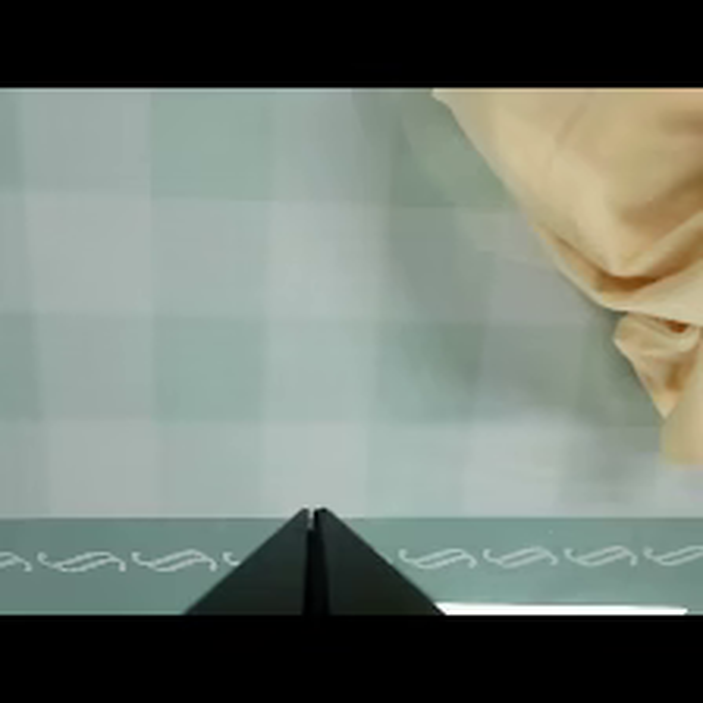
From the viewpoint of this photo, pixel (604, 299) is 26 centimetres away.
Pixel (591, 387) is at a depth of 29 centimetres.
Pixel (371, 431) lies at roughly 29 centimetres from the camera.
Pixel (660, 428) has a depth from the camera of 30 centimetres.
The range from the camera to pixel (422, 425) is 29 centimetres.
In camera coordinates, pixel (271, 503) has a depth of 29 centimetres.
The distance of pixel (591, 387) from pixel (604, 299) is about 4 centimetres.
